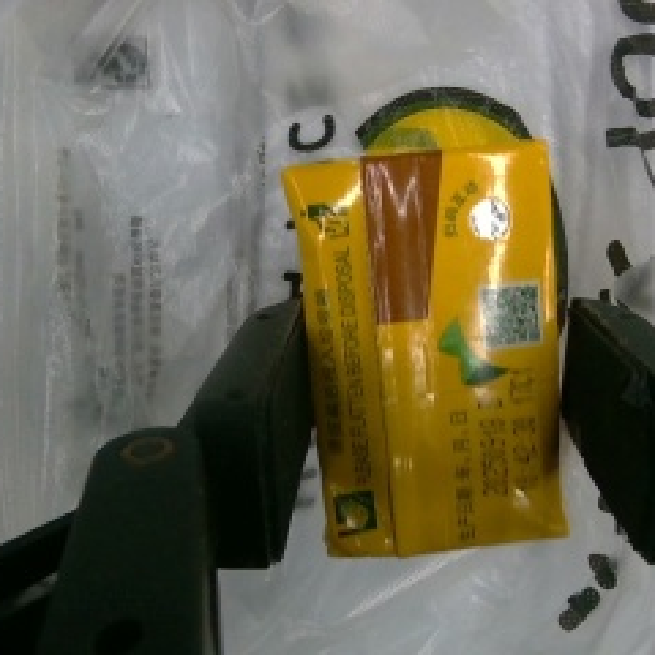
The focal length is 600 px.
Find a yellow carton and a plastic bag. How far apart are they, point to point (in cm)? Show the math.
Yellow carton: at (424, 225), depth: about 7.4 cm
Plastic bag: at (64, 143), depth: about 17.5 cm
Gap in the image plane: about 11.2 cm
Depth gap = 17.5 - 7.4 = 10.1 cm
Straight-line distance = sqrt(gap in the image plane^2 + depth gap^2) = sqrt(11.2^2 + 10.1^2) = 15.1 cm
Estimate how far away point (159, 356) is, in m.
0.186
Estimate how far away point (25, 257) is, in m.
0.176
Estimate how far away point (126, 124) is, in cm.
17.8
